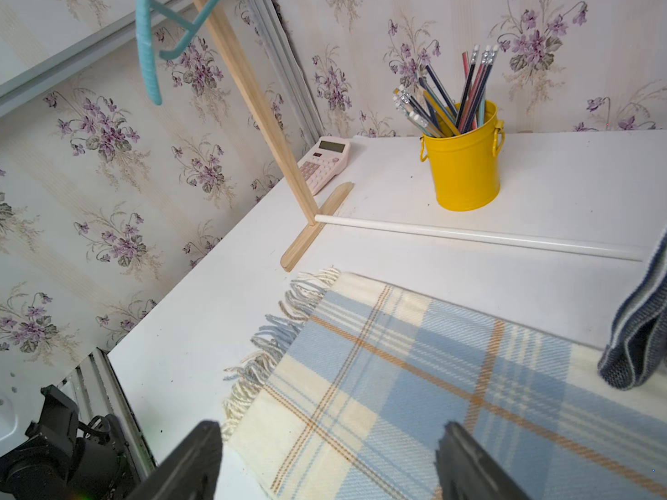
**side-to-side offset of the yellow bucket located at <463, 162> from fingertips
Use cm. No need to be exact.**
Right by 19 centimetres

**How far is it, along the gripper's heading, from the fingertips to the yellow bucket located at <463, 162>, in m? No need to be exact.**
Approx. 0.36 metres

